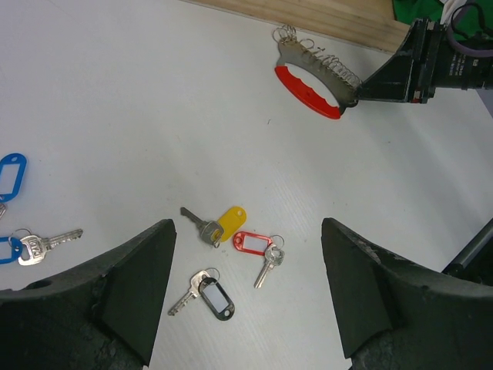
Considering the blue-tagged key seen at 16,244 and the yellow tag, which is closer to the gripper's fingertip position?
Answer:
yellow tag
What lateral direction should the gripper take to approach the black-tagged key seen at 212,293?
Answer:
left
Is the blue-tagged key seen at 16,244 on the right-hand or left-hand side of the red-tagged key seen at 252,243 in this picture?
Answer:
left
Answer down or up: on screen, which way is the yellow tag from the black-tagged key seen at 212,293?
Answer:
up
